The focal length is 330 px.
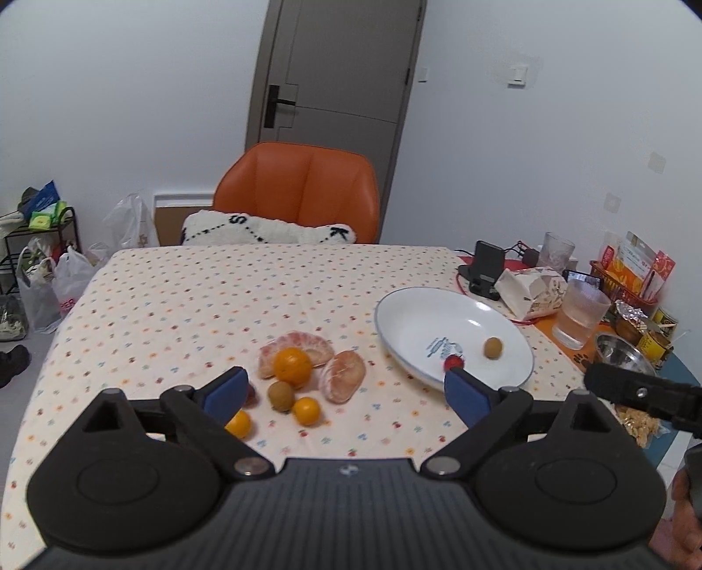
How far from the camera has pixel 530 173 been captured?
0.97m

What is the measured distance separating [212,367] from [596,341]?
52.2cm

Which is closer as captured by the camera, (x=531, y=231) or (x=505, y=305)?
(x=505, y=305)

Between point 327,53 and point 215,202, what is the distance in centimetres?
116.6

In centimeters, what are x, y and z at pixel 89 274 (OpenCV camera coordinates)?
(-116.2, -8.3, 112.4)

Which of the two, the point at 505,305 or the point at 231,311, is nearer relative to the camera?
the point at 231,311

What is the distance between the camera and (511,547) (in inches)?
1.39

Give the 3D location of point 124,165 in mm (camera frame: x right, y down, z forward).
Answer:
(-1168, -669, 1315)

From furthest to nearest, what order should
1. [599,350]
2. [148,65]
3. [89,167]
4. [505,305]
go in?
[89,167] → [148,65] → [505,305] → [599,350]

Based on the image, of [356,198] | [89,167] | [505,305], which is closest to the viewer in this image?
[505,305]

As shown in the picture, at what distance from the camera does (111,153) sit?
125.1 cm

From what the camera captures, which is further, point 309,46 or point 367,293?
point 309,46

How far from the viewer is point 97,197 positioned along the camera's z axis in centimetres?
132.4

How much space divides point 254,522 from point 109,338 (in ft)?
1.20

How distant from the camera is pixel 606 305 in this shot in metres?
0.40

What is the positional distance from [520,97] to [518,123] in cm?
11.4

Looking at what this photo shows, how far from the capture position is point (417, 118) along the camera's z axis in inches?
62.26

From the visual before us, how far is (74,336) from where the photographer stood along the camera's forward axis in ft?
0.93

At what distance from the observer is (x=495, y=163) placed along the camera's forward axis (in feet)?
3.71

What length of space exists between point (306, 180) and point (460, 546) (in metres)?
0.94

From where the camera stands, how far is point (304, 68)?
1384mm

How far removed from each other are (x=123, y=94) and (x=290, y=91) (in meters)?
0.89

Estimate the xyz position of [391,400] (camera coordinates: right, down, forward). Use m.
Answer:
(0.043, 0.106, 0.312)
